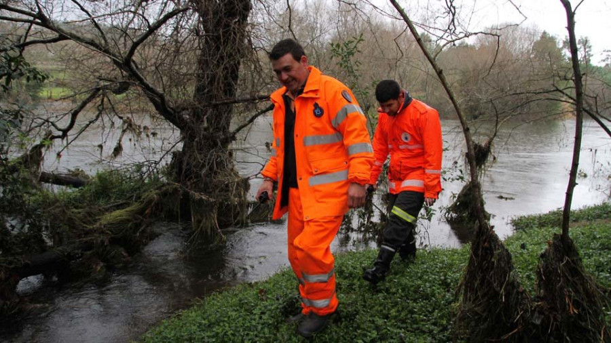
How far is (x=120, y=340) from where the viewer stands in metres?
5.01

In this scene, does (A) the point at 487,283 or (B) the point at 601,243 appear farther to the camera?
(B) the point at 601,243

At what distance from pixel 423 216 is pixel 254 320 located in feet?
17.7

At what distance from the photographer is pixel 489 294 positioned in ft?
9.77

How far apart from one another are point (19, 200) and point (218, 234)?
131 inches

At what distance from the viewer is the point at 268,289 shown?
15.5 feet

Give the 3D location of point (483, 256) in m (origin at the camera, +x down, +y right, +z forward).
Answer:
(0.58, 1.21, 3.06)

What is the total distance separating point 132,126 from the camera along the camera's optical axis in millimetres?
9258

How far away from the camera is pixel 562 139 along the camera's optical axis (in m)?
22.0

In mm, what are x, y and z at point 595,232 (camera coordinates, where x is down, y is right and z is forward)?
(833, 3970, 6172)

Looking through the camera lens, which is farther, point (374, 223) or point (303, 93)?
point (374, 223)

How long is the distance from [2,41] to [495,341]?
605 cm

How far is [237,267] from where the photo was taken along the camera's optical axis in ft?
24.0

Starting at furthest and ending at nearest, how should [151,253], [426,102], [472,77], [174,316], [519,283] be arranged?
[426,102], [151,253], [472,77], [174,316], [519,283]

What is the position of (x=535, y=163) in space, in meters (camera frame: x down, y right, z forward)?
(-0.31, 9.15, 17.86)

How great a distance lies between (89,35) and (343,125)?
598cm

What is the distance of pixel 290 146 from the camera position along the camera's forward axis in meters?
3.61

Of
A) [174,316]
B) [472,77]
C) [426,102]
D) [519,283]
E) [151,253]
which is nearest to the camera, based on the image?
[519,283]

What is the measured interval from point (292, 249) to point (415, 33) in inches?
72.9

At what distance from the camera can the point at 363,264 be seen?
512 cm

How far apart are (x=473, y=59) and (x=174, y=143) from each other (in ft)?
22.7

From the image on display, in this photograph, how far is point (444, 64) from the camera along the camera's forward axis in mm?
11867

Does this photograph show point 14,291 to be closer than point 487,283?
No
